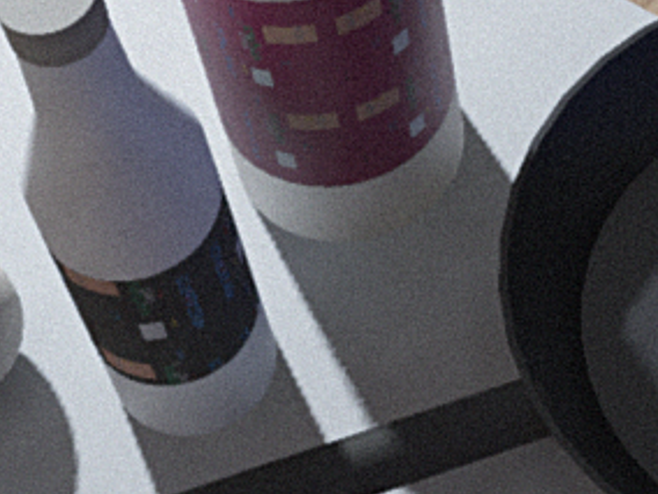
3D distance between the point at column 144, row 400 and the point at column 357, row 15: 16.3 centimeters
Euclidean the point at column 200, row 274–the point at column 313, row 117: 7.6 centimeters
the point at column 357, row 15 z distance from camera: 78.2 centimeters
